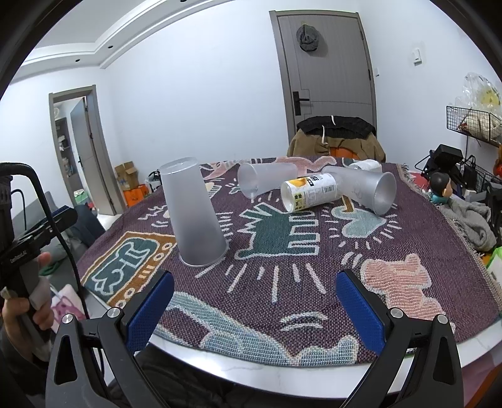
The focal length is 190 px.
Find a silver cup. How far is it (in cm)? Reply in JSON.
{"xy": [366, 189], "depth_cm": 31.3}
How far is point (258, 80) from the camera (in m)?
1.494
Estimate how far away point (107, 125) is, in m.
1.980
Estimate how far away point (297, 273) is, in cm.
24.4
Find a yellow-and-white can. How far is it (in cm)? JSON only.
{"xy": [309, 191], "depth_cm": 35.4}
